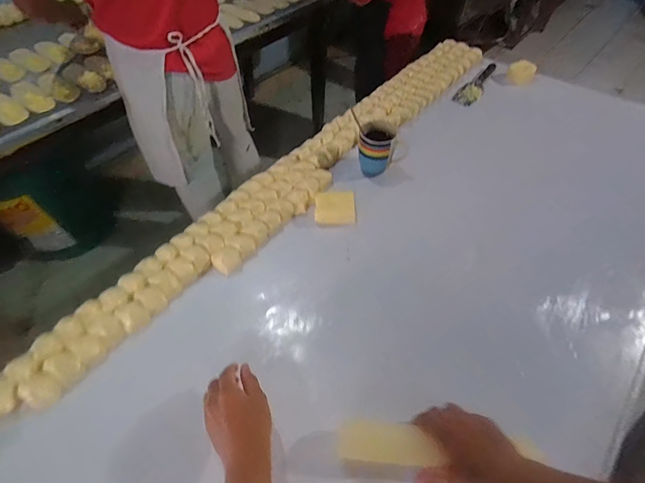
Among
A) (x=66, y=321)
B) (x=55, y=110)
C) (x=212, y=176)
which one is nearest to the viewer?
(x=66, y=321)

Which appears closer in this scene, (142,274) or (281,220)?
(142,274)

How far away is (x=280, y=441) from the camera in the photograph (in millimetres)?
507

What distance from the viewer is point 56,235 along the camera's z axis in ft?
4.959

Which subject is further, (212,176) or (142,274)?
(212,176)

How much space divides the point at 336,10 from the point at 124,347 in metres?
1.774

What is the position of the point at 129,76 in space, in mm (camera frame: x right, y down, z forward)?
(-549, -468, 964)

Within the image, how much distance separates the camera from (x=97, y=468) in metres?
0.532

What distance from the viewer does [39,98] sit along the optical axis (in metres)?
1.014

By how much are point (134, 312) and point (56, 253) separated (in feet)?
4.218

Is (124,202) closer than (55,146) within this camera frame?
No

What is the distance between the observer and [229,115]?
1301mm

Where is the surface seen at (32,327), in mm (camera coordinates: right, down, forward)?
(-1284, 379, 1494)

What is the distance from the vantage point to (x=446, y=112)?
1023 mm

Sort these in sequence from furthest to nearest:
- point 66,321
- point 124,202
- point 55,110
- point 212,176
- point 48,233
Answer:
1. point 124,202
2. point 48,233
3. point 212,176
4. point 55,110
5. point 66,321

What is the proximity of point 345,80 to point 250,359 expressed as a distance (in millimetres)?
1838

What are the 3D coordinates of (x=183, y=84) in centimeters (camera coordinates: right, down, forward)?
(-40.5, -45.8, 99.4)

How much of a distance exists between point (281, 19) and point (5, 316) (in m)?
1.683

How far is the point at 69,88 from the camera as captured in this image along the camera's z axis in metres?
1.037

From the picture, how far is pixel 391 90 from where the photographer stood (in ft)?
3.325

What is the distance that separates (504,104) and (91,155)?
1766 millimetres

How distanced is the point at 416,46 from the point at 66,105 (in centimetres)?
128.3

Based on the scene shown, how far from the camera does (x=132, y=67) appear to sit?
0.944 m
